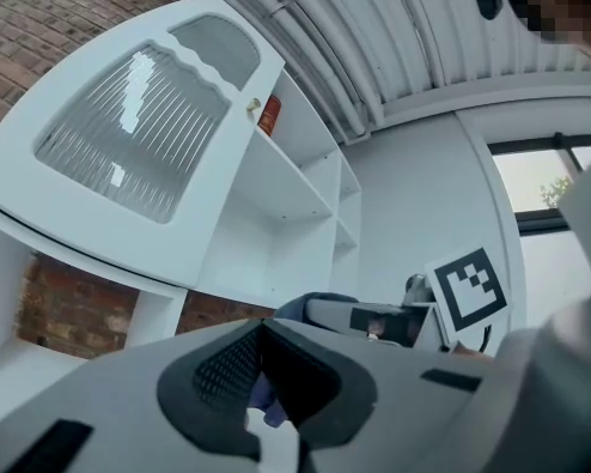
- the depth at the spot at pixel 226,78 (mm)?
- 251 mm
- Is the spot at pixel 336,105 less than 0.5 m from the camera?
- no
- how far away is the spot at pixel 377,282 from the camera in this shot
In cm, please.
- 100.3 cm
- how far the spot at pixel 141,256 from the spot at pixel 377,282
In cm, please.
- 108.7 cm
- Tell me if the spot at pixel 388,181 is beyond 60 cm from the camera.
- yes
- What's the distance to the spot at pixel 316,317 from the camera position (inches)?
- 7.5 in
